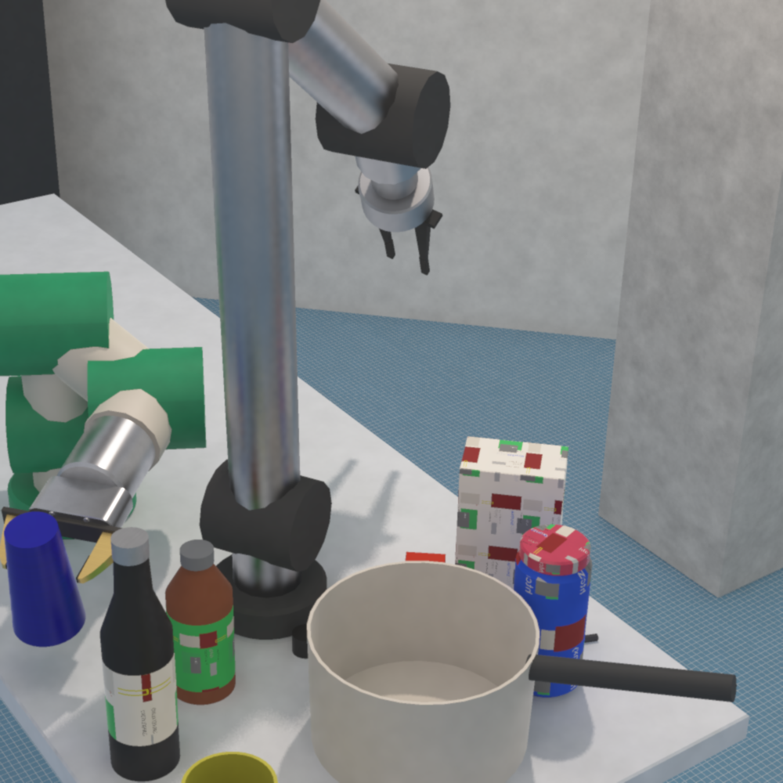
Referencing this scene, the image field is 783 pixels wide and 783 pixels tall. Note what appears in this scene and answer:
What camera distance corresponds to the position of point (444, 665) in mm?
1466

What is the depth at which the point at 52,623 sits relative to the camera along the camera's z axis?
1.37m

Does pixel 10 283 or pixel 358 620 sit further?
pixel 10 283

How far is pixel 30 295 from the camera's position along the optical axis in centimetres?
152.1

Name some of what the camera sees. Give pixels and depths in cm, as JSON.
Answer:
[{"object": "pot", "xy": [444, 658], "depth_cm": 146.5}]

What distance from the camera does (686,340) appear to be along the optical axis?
105.70 inches

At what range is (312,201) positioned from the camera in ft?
12.05

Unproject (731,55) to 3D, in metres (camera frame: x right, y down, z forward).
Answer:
(0.531, -0.525, 2.425)

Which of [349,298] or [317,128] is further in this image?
[349,298]

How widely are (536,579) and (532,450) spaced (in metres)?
0.17

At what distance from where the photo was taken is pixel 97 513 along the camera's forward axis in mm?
1409

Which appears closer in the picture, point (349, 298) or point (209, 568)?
point (209, 568)

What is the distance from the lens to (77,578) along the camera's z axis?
136.2 cm

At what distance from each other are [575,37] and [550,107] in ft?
0.55

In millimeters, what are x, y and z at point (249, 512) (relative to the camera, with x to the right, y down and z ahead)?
(-133, 113, 1454)

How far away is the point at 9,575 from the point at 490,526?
450 millimetres

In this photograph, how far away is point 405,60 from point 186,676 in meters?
2.30

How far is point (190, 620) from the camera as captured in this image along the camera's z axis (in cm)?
136.9
